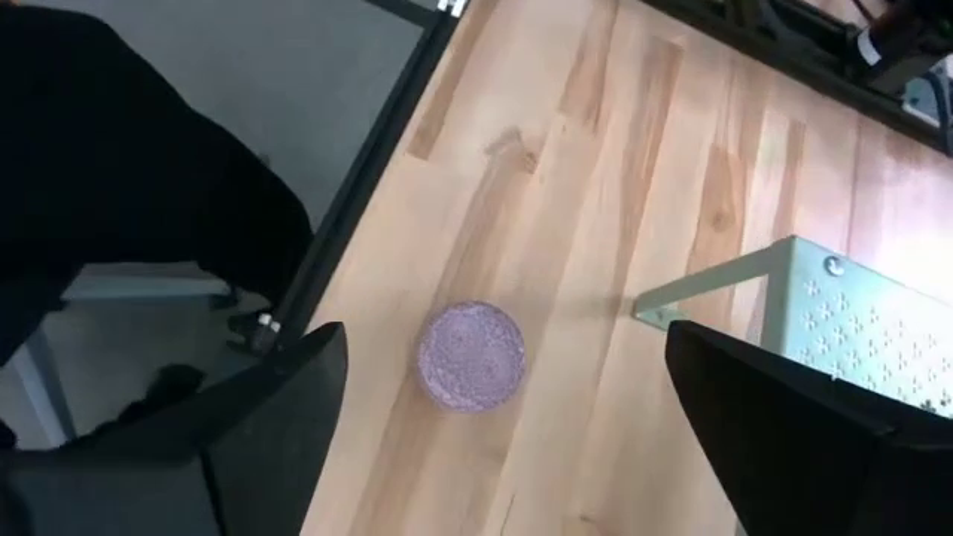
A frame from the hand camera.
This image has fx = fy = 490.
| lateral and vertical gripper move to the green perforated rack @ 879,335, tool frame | 6.8 inches right / 1.9 inches down |
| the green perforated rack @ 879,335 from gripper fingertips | 8.0 inches |
